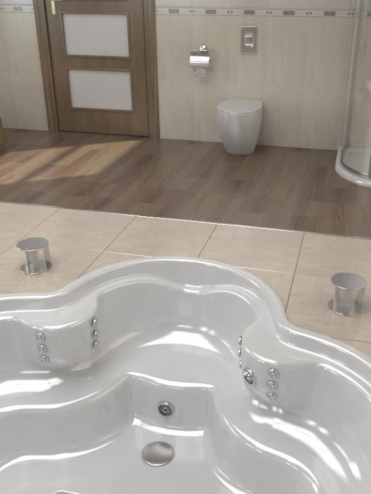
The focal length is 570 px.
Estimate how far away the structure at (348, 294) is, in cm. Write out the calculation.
Opposite edges: (348, 272), (348, 315)
Physical size ≈ 18.8 cm
Size in the image = 315 - 272 = 43 px
Depth = focal length × physical size / size in the image = 570 × 18.8 / 43 = 249.2 cm
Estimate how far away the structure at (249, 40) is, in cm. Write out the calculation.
Opposite edges: (249, 26), (248, 53)
Physical size ≈ 21.5 cm
Size in the image = √((249 - 248)² + (53 - 26)²) = 27 px
Depth = focal length × physical size / size in the image = 570 × 21.5 / 27 = 453.9 cm
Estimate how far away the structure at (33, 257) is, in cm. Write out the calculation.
Opposite edges: (34, 237), (34, 274)
Physical size ≈ 18.1 cm
Size in the image = 274 - 237 = 37 px
Depth = focal length × physical size / size in the image = 570 × 18.1 / 37 = 278.8 cm
